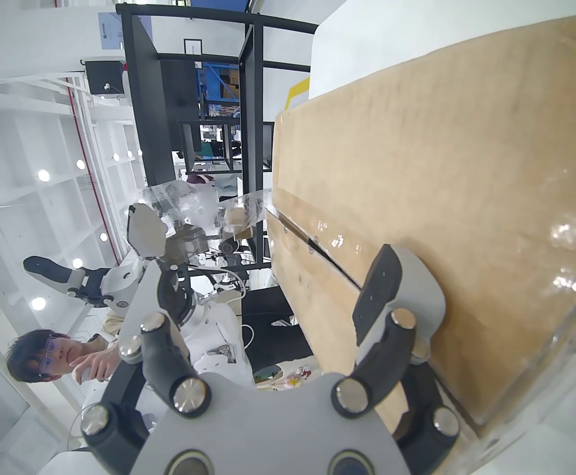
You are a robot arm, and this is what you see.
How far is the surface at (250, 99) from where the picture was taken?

71.7 cm.

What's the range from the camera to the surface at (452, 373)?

7.9 cm.

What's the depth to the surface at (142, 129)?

60.5 cm.

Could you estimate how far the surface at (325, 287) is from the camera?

17.8 cm.

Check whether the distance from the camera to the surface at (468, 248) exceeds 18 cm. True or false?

False.

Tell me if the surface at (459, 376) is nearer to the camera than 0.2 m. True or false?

True.

